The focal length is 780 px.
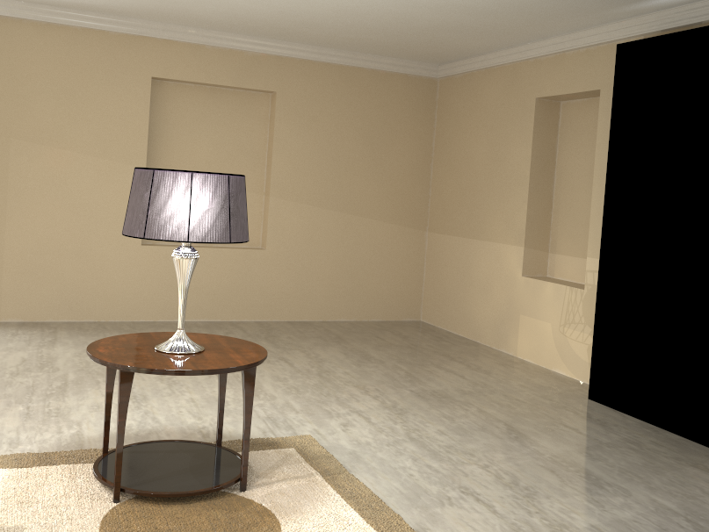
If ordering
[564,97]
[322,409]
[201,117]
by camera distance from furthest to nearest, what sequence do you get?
[201,117] → [564,97] → [322,409]

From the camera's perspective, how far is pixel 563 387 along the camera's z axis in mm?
5031

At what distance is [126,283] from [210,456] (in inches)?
129

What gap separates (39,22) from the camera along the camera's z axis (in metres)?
5.67

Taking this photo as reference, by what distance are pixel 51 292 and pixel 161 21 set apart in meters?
2.25

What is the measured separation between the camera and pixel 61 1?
5474mm

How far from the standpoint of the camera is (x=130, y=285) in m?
6.17

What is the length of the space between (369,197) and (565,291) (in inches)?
85.1

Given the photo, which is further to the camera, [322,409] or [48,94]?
[48,94]

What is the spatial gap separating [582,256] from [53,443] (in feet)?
12.3

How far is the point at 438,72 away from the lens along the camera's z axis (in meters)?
6.99

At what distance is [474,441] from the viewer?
3.80 m

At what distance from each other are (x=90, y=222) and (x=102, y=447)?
3.03 metres

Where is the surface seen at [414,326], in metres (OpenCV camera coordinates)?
(0.53, 0.53, 6.94)

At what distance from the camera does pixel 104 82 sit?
19.4 feet

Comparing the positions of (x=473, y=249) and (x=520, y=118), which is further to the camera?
(x=473, y=249)

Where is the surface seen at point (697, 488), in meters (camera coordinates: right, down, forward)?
(1.45, 0.94, 3.38)

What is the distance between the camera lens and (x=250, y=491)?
2.96 meters

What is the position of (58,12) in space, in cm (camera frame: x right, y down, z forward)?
(-221, -189, 569)

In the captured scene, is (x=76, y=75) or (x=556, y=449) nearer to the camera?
(x=556, y=449)

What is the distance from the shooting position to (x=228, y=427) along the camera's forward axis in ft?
12.3

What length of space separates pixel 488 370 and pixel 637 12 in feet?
8.20

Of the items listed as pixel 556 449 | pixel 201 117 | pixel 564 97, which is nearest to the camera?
pixel 556 449
